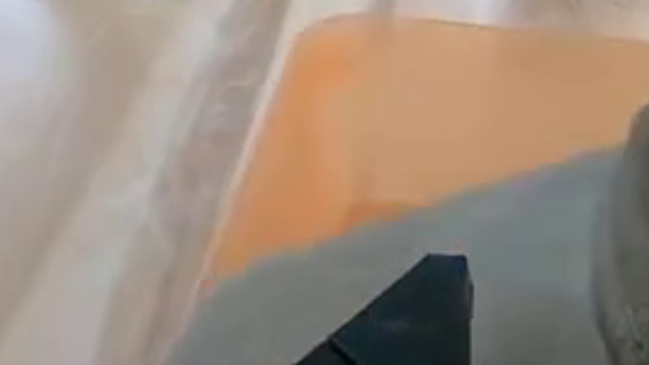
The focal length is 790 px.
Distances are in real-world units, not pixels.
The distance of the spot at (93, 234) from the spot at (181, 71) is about 0.091 m.
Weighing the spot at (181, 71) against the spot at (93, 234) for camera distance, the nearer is the spot at (93, 234).
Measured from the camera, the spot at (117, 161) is 0.293 m away.
